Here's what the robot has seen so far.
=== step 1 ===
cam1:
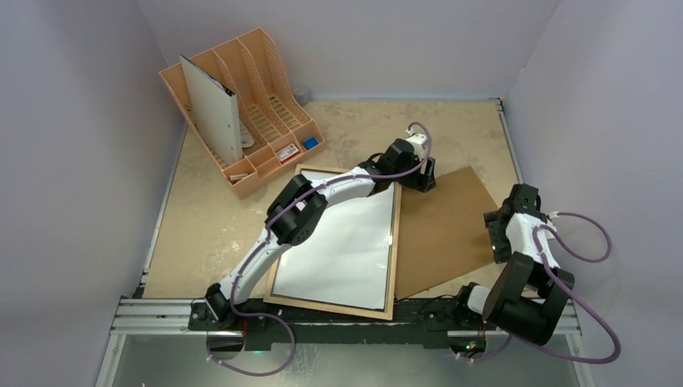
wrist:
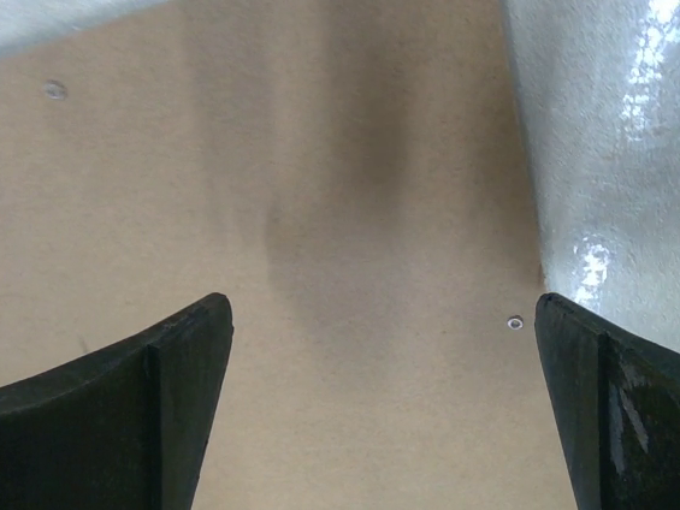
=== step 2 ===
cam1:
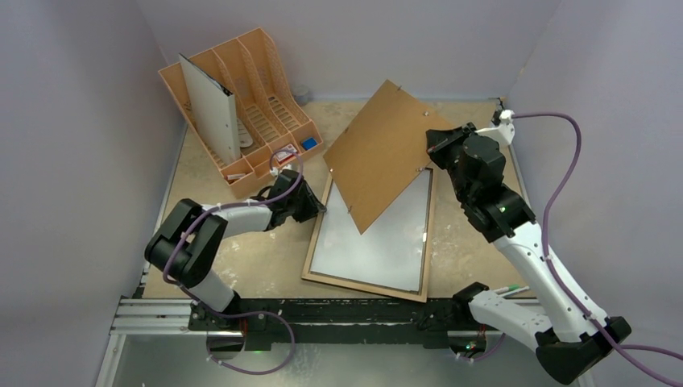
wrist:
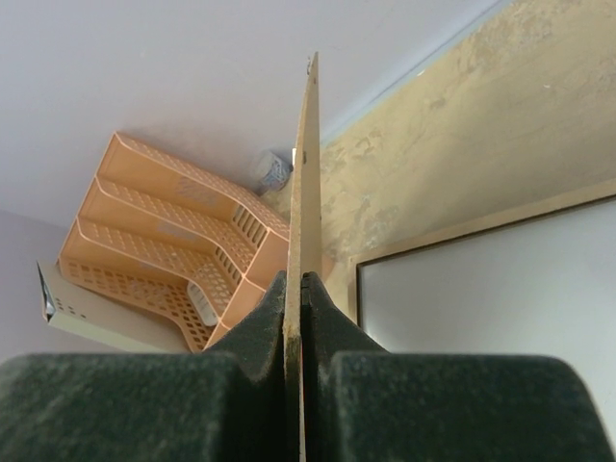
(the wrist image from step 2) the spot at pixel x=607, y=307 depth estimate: 36 centimetres
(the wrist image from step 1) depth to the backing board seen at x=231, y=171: 16 centimetres
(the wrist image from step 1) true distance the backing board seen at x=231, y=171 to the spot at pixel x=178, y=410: 8 centimetres
